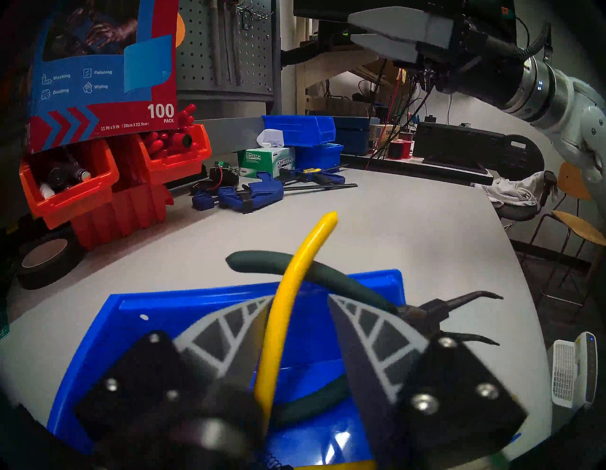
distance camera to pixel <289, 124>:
61.2 centimetres
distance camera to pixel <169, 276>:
25.2 centimetres
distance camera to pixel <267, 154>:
58.2 centimetres
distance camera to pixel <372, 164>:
83.7 centimetres
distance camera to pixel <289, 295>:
10.2 centimetres
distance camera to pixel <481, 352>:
16.2 centimetres
